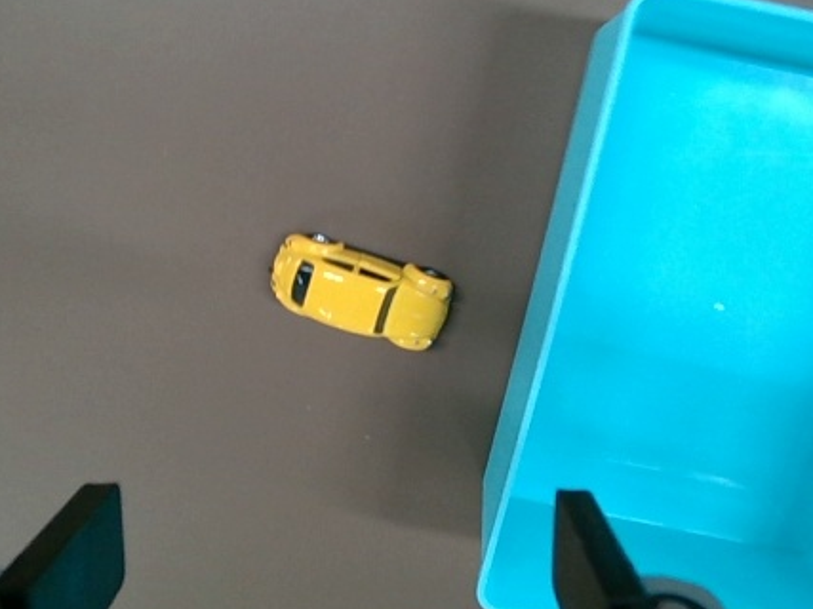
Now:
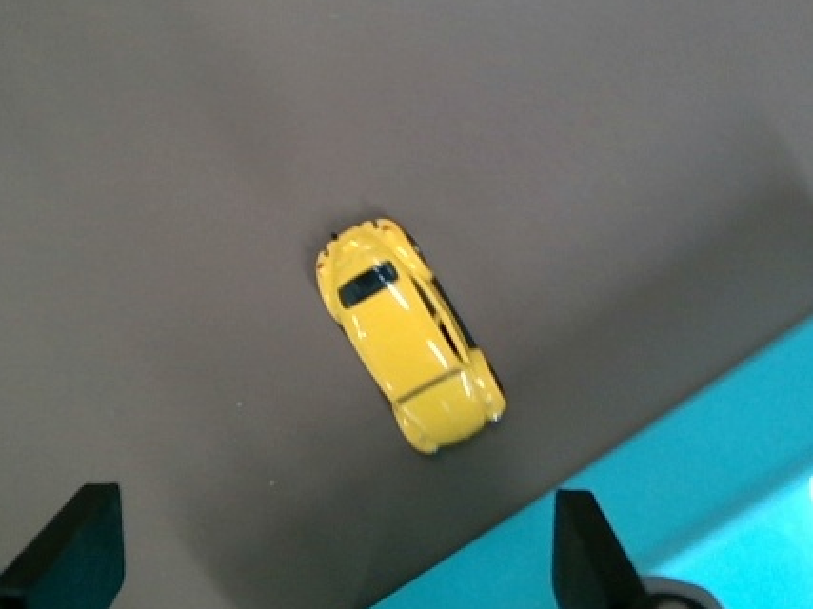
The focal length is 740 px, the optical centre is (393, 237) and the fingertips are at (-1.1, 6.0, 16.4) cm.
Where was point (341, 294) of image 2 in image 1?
[295, 299]
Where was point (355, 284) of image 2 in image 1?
[297, 288]
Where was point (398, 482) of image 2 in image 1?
[432, 374]
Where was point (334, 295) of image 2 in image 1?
[293, 303]
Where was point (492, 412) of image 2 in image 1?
[441, 293]
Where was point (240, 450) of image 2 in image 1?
[332, 431]
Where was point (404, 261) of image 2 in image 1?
[315, 252]
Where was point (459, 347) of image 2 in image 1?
[386, 274]
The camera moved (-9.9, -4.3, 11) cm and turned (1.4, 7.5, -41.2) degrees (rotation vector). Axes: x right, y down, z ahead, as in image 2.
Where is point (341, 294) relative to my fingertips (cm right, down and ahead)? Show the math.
Match in image 1: (295, 299)
Lens distortion: small
Corrected for the turn = (295, 299) rotated by (-1.4, -7.5, 41.2) degrees = (179, 201)
Parallax in x = 179 - 341 = -162 px
Pixels from centre = 179 - 393 = -214 px
Depth = (focal length * move right - pixels from centre * move ahead) / parallax = (740 * (-9.9) - (-214) * 11) / (-162) = (-7326 - (-2354)) / (-162) = -4972 / (-162) = 30.7 cm
Right of the camera = (x - centre x) * depth / focal length = (341 - 393) * 30.7 / 740 = -2.2 cm
Down from the camera = (y - centre y) * depth / focal length = (294 - 237) * 30.7 / 740 = 2.4 cm
From the fingertips = (right, down, depth) - fingertips = (-2.2, 2.4, 30.7) - (-1.1, 6.0, 16.4) = (-1.1, -3.6, 14.3) cm
If I closed now, would that point be between the fingertips? no
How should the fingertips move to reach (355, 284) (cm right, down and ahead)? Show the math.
Match in image 1: (297, 288)
Lens distortion: small
Corrected for the turn = (297, 288) rotated by (-1.4, -7.5, 41.2) degrees = (188, 194)
Parallax in x = 188 - 355 = -167 px
Pixels from centre = 188 - 393 = -205 px
Depth = (focal length * move right - pixels from centre * move ahead) / parallax = (740 * (-9.9) - (-205) * 11) / (-167) = (-7326 - (-2255)) / (-167) = -5071 / (-167) = 30.4 cm
Right of the camera = (x - centre x) * depth / focal length = (355 - 393) * 30.4 / 740 = -1.6 cm
Down from the camera = (y - centre y) * depth / focal length = (284 - 237) * 30.4 / 740 = 1.9 cm
From the fingertips = (right, down, depth) - fingertips = (-1.6, 1.9, 30.4) - (-1.1, 6.0, 16.4) = (-0.5, -4.1, 14.0) cm
If I closed now, would that point be between the fingertips? no
